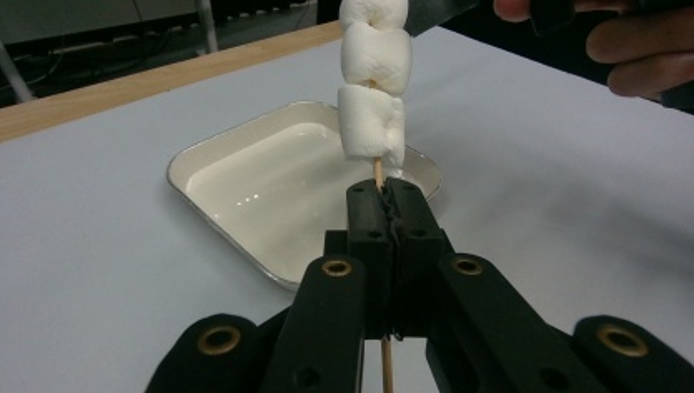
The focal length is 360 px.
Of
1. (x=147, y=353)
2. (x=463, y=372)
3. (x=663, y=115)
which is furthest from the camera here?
(x=663, y=115)

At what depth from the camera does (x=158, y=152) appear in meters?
0.279

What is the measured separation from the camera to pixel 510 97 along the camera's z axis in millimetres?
403

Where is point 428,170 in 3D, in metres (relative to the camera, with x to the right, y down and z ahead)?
(0.061, -0.019, 0.268)

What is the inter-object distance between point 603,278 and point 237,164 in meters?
0.263

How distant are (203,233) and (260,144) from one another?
0.097m

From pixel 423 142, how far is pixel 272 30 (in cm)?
220.3

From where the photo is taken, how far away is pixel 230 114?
32.6 cm

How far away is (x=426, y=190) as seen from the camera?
26.3cm

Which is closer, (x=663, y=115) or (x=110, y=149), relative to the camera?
(x=110, y=149)

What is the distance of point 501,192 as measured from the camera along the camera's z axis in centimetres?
28.2

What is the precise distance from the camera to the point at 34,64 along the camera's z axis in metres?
1.537

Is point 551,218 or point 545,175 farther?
point 545,175

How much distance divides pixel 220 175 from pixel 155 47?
2.000m

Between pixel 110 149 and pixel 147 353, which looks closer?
pixel 147 353

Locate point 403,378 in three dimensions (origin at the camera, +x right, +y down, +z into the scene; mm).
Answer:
(27, 88, 173)

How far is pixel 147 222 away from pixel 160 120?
120mm

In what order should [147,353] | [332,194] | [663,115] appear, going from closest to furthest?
[147,353] → [332,194] → [663,115]

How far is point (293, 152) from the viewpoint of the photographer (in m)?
0.291

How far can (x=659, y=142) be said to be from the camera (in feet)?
1.188

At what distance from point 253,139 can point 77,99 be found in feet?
0.707

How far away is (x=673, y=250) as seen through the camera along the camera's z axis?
0.253 m

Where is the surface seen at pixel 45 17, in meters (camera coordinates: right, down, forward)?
(-1.085, -0.644, 1.283)
